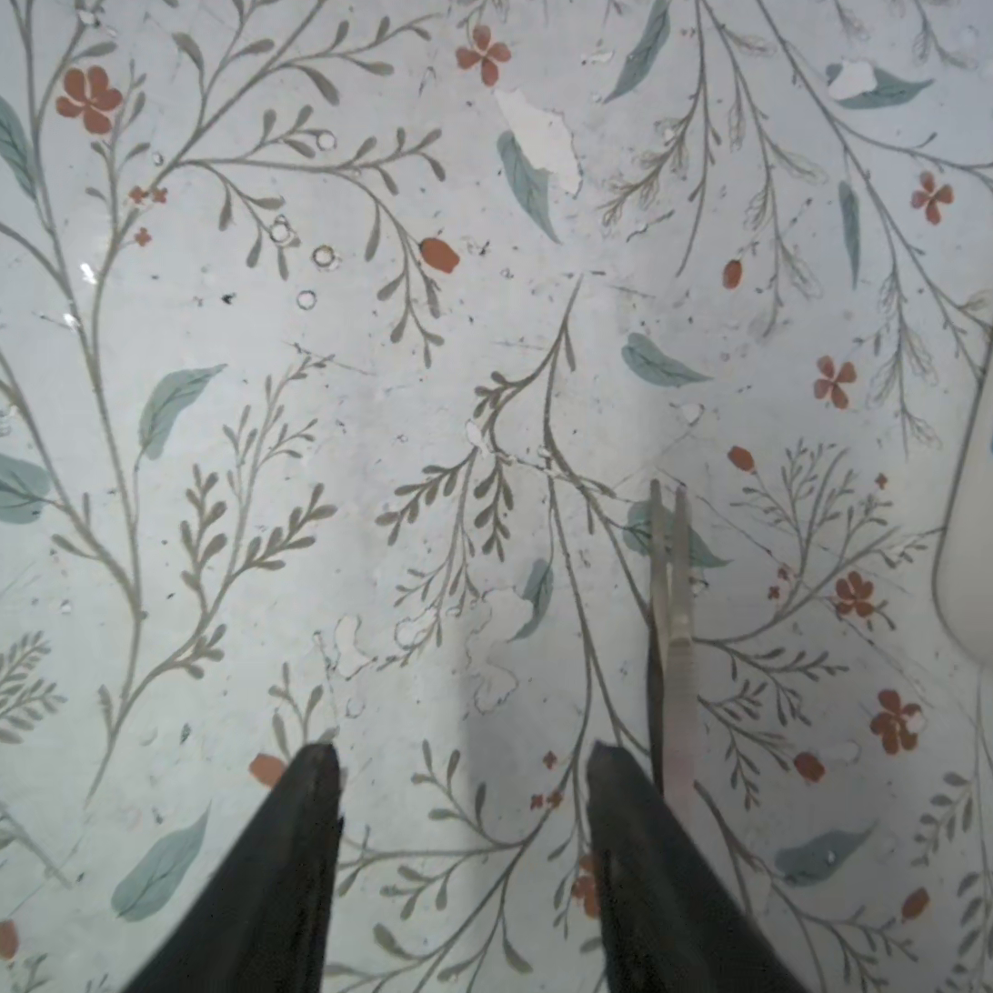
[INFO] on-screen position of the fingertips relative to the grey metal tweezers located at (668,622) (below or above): below
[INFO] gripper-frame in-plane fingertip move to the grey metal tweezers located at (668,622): right by 0.058 m and down by 0.032 m
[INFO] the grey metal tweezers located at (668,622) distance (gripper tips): 0.094 m
